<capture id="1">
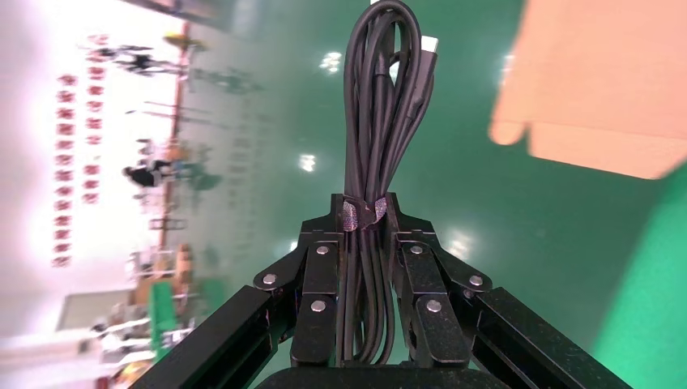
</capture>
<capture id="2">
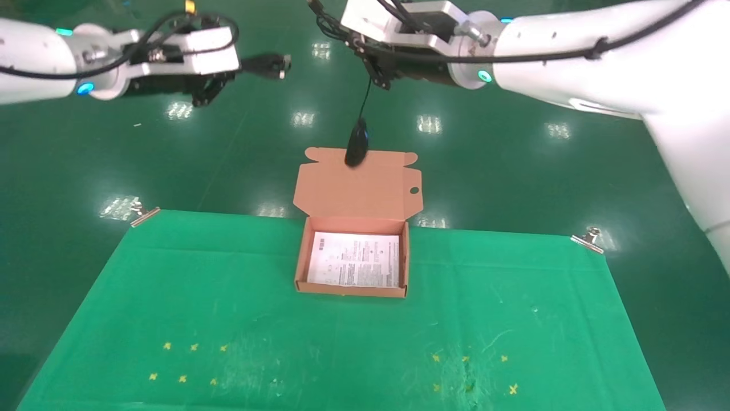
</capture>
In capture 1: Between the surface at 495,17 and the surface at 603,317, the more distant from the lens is the surface at 495,17.
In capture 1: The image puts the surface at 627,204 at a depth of 37.9 cm.
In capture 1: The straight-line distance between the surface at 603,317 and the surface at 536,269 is 8.9 cm.
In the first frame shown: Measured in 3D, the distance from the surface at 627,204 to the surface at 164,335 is 214.3 cm.
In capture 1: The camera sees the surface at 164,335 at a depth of 191.8 cm.
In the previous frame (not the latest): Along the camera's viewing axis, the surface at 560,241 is 43.4 cm out.
